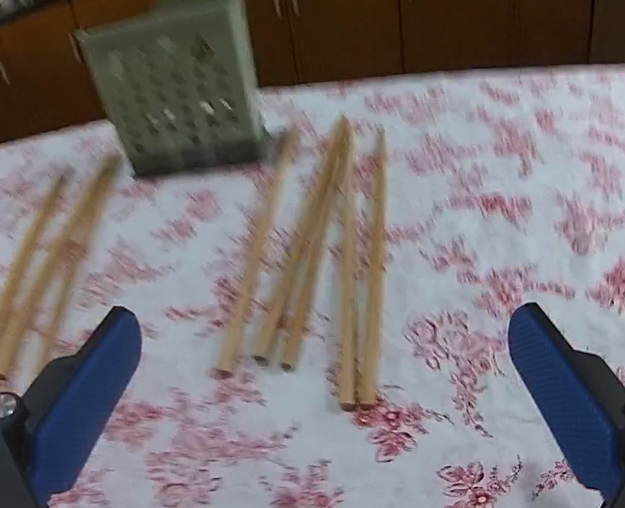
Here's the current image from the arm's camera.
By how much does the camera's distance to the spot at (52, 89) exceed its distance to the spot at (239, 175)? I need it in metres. The additional distance from the camera to the spot at (52, 89), beyond the spot at (239, 175), is 1.058 meters.
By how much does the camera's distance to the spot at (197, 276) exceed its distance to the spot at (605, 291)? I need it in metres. The additional distance from the camera to the spot at (197, 276), beyond the spot at (605, 291), is 0.059 meters.
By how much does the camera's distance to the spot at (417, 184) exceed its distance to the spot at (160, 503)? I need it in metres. The additional distance from the camera to the spot at (417, 184), beyond the spot at (160, 503), is 0.147 meters.
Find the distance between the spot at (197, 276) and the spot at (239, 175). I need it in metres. The distance of the spot at (197, 276) from the spot at (239, 175) is about 0.114 meters.
